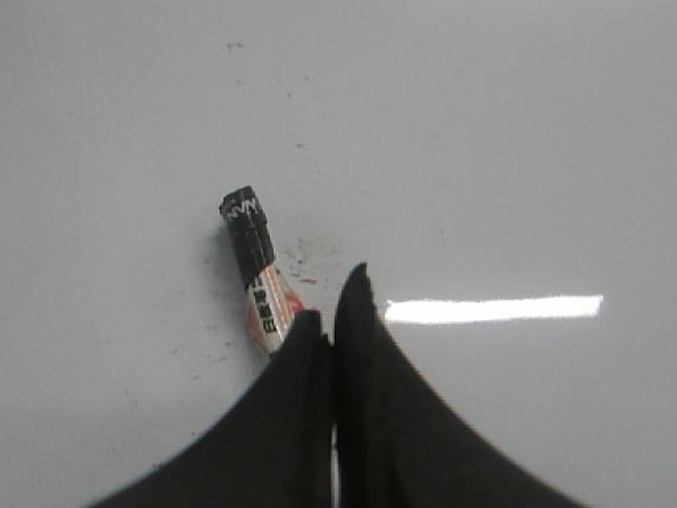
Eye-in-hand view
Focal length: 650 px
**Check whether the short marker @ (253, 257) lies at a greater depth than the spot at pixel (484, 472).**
Yes

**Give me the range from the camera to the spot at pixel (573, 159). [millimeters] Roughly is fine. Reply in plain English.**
The distance from the camera to the spot at pixel (573, 159) comes out to 348mm.

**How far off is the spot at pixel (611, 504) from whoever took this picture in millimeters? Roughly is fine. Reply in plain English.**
The spot at pixel (611, 504) sits 324mm from the camera.

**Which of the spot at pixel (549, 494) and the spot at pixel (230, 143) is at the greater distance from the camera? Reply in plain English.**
Between the spot at pixel (230, 143) and the spot at pixel (549, 494), the one that lies farther from the camera is the spot at pixel (230, 143).

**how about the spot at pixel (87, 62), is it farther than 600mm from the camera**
No

